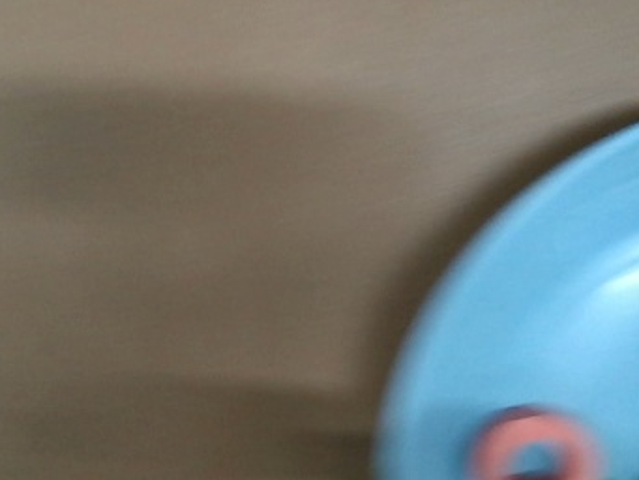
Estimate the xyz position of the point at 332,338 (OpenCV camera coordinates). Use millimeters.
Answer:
(4, 28, 204)

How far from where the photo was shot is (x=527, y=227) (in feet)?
0.58

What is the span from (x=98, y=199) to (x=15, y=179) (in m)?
0.02

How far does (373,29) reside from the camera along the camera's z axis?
0.19m

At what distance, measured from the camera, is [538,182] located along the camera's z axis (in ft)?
0.64

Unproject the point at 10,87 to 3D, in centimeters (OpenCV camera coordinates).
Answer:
(-8.3, -4.1, 19.7)

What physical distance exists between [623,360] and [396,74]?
9.9 centimetres

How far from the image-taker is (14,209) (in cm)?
20.1

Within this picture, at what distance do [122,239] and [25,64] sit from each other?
5.3 centimetres

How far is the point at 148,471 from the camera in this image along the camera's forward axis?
211 mm

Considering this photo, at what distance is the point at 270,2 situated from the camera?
0.632 ft

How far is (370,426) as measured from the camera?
0.21 m

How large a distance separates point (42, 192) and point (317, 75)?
3.23 inches

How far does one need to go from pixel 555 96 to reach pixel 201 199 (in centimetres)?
9.9

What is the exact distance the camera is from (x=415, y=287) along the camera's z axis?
20.1cm

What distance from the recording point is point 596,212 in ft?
0.59

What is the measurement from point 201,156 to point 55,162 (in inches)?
1.59

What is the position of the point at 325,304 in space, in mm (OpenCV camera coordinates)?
(2, 18, 203)
